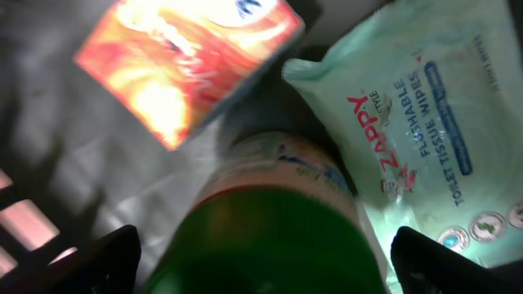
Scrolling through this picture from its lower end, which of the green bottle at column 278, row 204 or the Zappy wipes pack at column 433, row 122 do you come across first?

the green bottle

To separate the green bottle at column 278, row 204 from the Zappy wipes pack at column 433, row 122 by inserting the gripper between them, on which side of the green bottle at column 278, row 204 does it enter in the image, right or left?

right

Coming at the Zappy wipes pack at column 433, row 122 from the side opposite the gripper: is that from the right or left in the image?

right

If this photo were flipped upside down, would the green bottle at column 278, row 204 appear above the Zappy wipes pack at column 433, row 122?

yes

